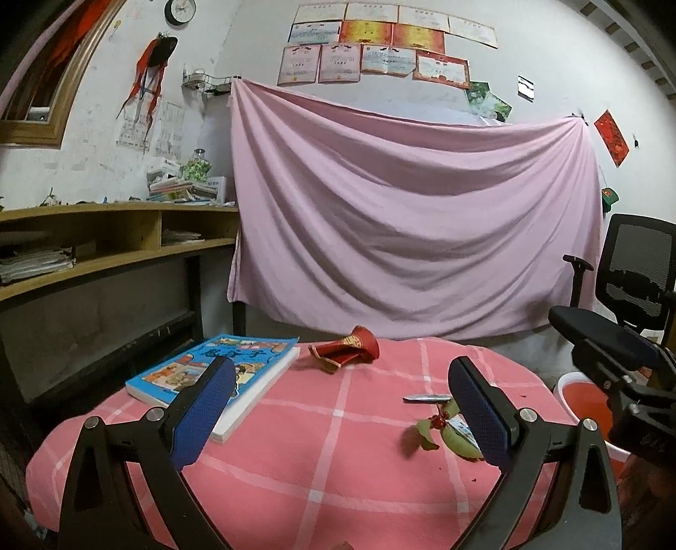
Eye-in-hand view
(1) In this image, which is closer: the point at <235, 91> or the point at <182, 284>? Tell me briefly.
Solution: The point at <235, 91>, I think.
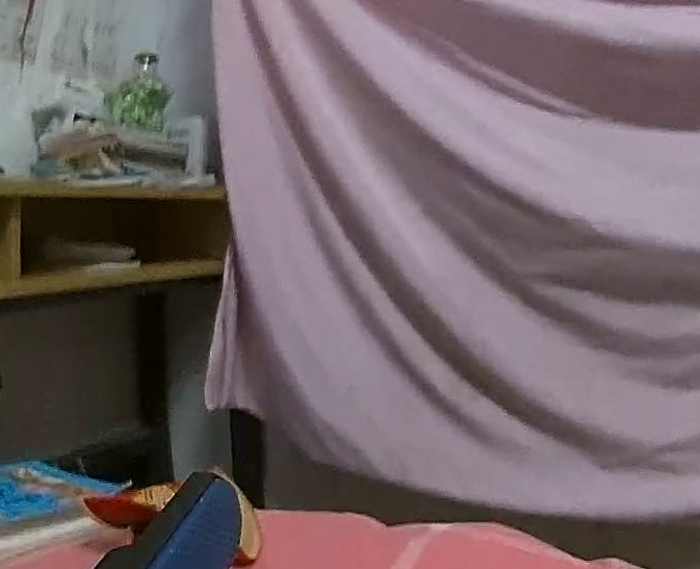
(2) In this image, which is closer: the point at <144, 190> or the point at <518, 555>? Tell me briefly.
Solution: The point at <518, 555>, I think.
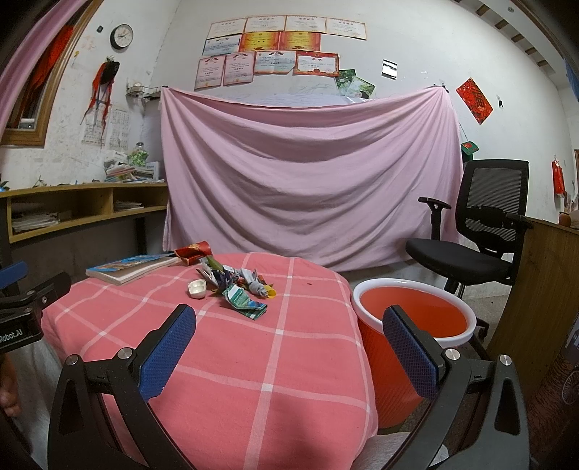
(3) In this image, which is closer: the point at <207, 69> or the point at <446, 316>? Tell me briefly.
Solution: The point at <446, 316>, I think.
